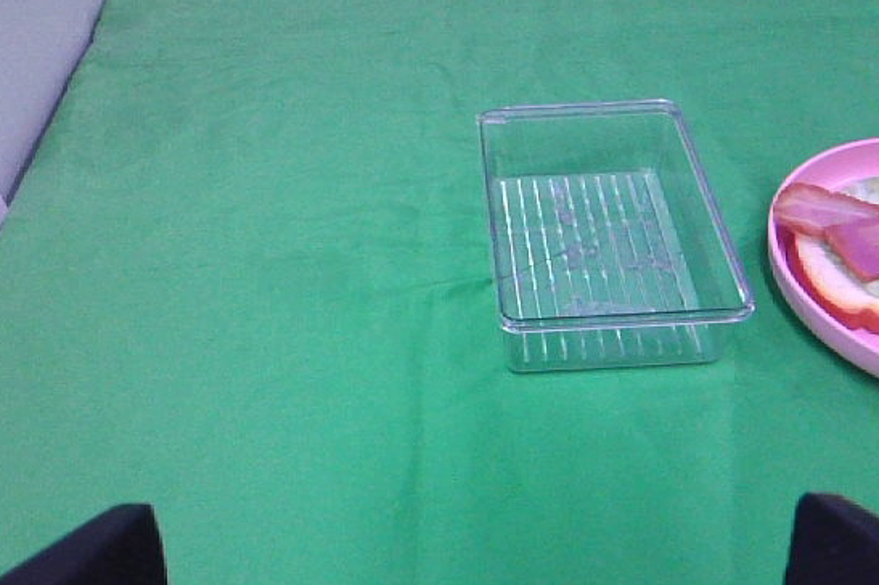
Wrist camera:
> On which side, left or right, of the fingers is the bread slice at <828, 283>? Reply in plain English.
Aligning the TCP with the bread slice at <828, 283> requires a shift to the right.
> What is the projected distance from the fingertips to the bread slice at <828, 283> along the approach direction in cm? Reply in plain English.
Along the gripper's pointing direction, the bread slice at <828, 283> lies ahead of the fingertips by 33.5 cm.
